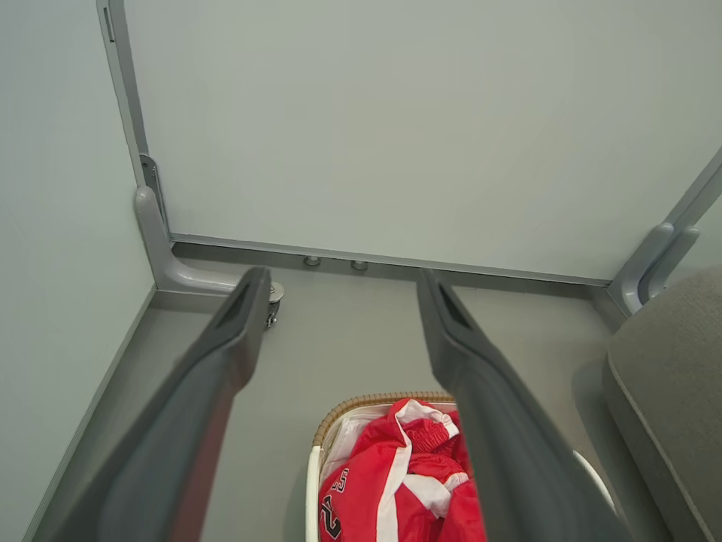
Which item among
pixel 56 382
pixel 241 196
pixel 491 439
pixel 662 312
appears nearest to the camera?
pixel 491 439

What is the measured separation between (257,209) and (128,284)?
0.818 feet

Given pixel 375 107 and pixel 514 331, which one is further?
pixel 514 331

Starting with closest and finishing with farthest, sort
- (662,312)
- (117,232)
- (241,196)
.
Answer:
(117,232), (662,312), (241,196)

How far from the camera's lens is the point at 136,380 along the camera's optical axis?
537 millimetres

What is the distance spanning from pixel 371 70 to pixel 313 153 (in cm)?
15.1

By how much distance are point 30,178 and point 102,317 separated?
203mm

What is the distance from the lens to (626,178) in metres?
0.66

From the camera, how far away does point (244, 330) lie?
0.09 m

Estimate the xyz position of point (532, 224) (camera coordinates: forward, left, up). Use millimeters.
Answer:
(710, -321, 88)

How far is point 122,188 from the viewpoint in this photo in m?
0.44

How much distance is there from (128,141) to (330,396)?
46.3cm

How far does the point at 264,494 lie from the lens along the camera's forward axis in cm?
46.5

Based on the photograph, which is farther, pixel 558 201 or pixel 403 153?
pixel 558 201

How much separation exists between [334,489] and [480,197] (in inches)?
20.25

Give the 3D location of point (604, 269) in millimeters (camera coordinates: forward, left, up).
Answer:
(802, -512, 5)

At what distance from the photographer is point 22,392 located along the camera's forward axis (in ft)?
0.99

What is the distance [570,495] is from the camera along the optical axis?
5.4cm

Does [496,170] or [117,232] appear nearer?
[117,232]

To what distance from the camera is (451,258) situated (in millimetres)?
755

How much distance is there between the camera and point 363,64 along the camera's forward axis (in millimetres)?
501

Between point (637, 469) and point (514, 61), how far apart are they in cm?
64.3

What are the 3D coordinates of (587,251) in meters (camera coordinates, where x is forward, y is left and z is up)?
(0.763, -0.454, 0.041)
